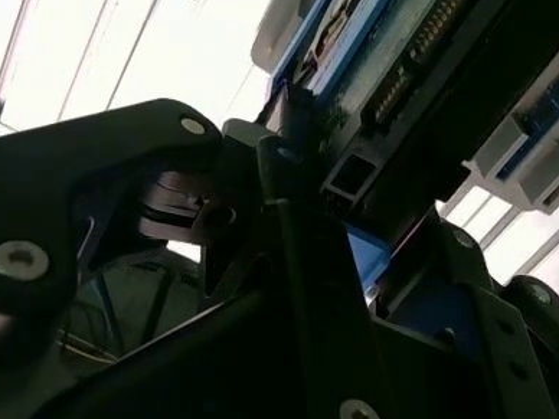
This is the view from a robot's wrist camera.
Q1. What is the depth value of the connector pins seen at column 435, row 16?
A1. 10.4 centimetres

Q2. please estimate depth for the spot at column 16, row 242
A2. 7.4 centimetres

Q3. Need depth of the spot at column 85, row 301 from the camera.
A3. 156.2 centimetres

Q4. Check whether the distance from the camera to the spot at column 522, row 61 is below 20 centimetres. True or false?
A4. True

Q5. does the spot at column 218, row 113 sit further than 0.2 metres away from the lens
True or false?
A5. True

